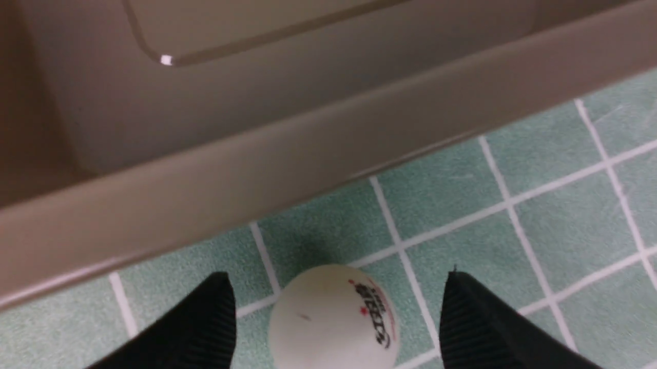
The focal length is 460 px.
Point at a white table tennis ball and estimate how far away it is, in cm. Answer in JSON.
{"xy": [334, 324], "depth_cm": 12.5}
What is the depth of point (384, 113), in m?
0.081
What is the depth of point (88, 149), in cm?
15.5
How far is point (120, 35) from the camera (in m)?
0.163
